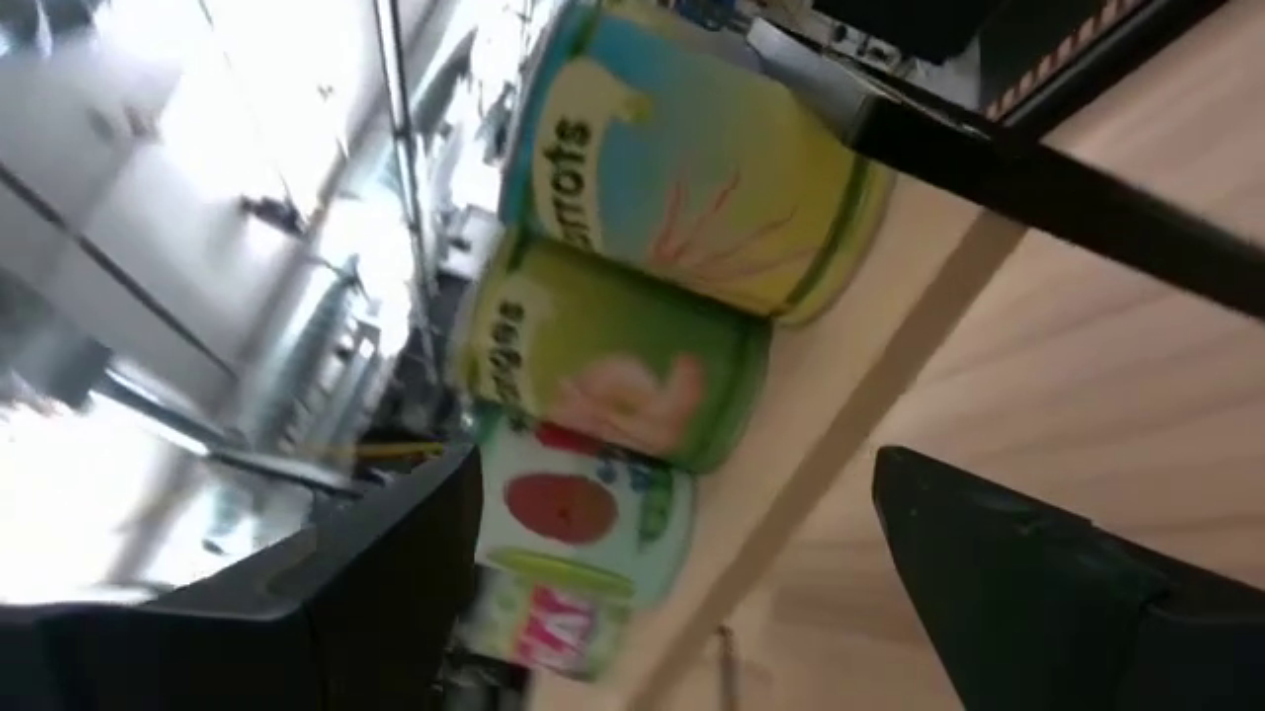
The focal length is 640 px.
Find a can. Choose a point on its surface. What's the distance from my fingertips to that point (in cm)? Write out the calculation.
Where the fingertips would meet: at (690, 467), depth ≈ 10.9 cm
Can: at (678, 168), depth ≈ 16.6 cm
Forward = object depth - fingertip depth = 16.6 - 10.9 = 5.7 cm
Right of the fingertips ≈ 0.3 cm
Down from the fingertips ≈ -6.8 cm
Total distance = √(forward² + right² + down²) = √(5.7² + 0.3² + (-6.8)²) = 8.9 cm
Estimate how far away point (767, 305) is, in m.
0.192
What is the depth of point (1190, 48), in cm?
31.0
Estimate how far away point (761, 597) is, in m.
0.490
